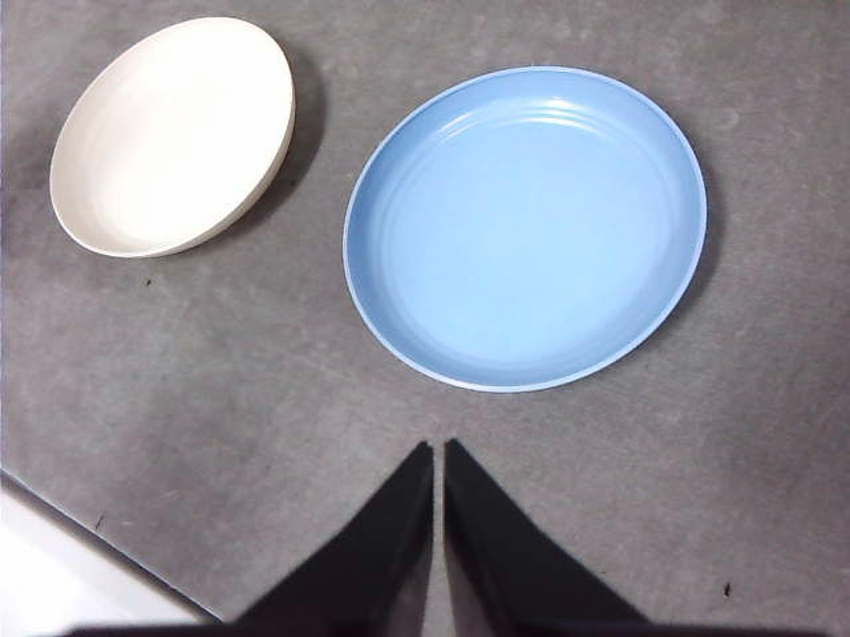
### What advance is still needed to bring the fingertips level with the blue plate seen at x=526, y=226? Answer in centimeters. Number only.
24.4

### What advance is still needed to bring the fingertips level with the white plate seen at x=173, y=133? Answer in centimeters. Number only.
37.0

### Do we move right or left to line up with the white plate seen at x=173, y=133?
left

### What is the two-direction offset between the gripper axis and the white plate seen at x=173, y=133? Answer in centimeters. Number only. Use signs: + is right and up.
-19.8, +3.7

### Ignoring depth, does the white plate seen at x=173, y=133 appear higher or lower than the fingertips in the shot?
higher

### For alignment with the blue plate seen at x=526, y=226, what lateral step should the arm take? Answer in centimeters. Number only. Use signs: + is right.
+5.3

